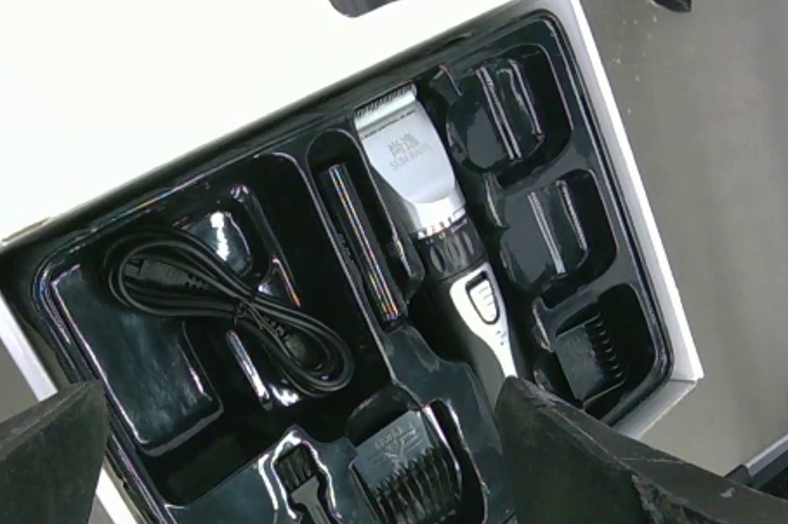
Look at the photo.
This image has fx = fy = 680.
To extend this photo's scene beyond the gripper, continuing away from the black-and-silver clipper, should I add canvas on the left or right edge?
[a] right [b] left
=> b
In a 180-degree rotated copy of this photo, is the gripper to the right of the black-and-silver clipper?
[a] yes [b] no
=> a
